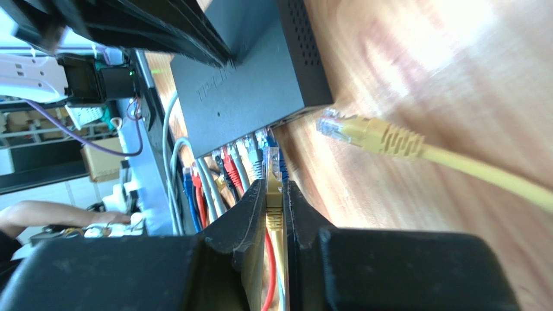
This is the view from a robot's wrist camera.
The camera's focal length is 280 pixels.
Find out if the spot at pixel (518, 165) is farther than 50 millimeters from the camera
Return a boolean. true
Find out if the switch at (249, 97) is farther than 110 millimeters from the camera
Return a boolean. true
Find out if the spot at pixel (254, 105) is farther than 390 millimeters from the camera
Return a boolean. false
